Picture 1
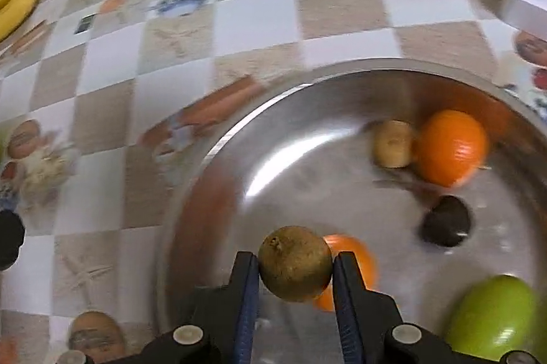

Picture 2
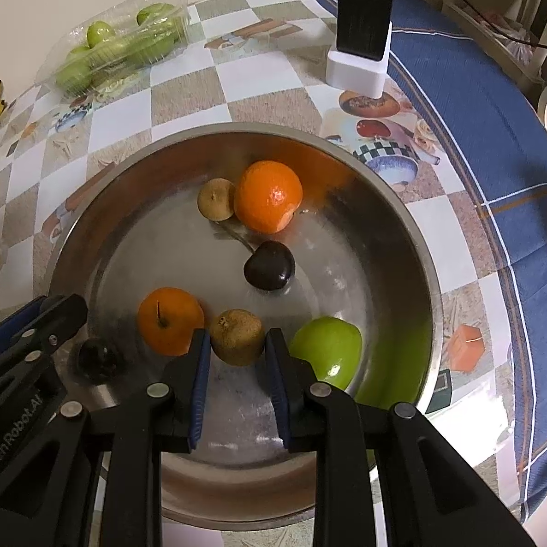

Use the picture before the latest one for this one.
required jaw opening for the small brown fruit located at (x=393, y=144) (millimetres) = 22
